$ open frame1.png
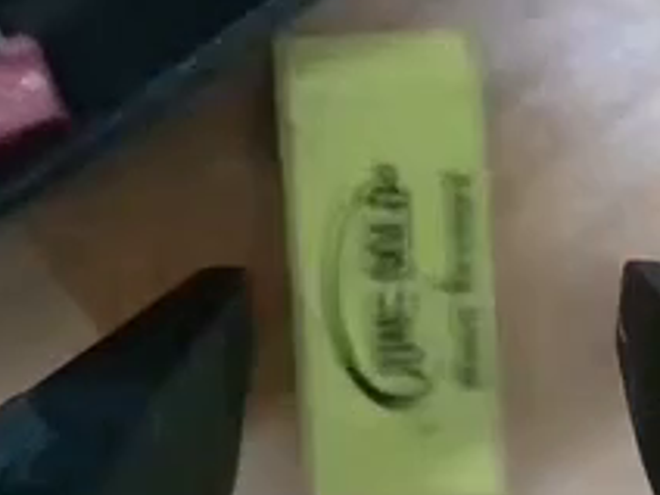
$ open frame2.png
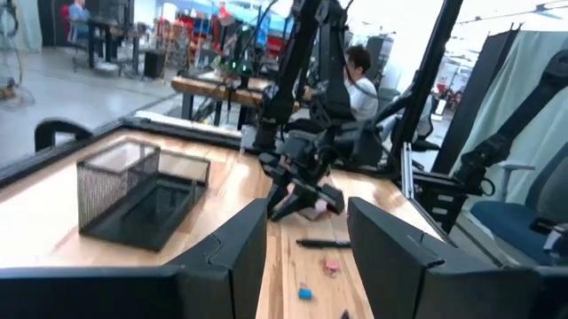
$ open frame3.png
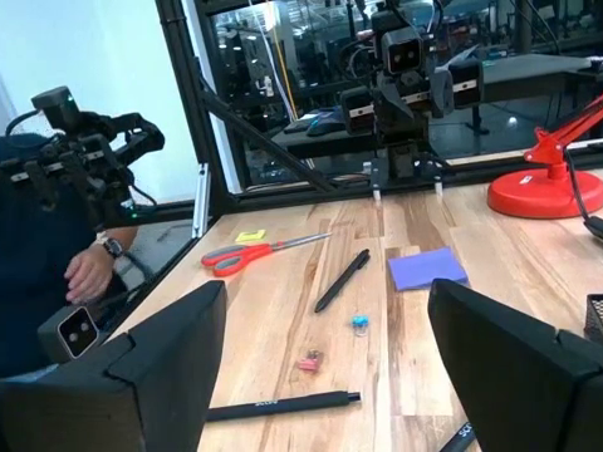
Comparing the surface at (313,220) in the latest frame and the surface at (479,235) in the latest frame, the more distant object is the surface at (313,220) in the latest frame.
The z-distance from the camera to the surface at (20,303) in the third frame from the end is 111mm.
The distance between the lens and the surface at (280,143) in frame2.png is 799mm.
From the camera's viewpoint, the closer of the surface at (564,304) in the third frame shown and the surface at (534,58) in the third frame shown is the surface at (564,304) in the third frame shown.
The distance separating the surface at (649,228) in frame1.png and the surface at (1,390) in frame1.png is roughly 73mm.
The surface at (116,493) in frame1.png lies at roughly 67mm from the camera.
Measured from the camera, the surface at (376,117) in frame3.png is 589mm away.
